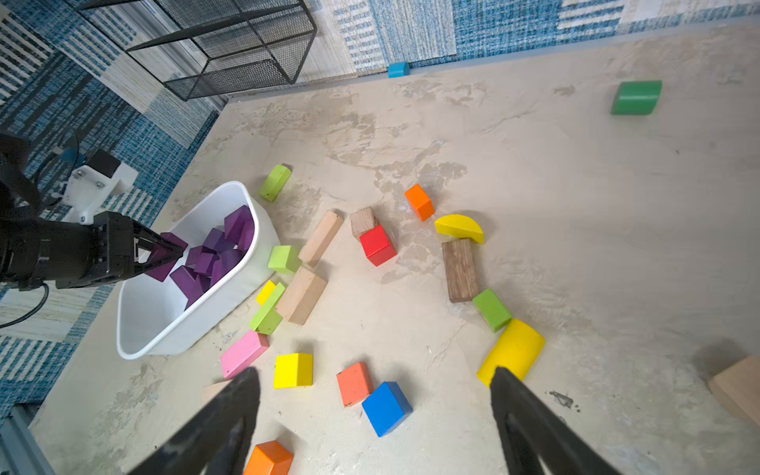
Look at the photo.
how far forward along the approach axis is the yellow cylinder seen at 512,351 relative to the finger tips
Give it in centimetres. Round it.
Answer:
9 cm forward.
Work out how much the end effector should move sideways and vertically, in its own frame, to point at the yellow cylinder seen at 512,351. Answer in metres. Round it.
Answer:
Go 0.11 m right and 0.09 m down.
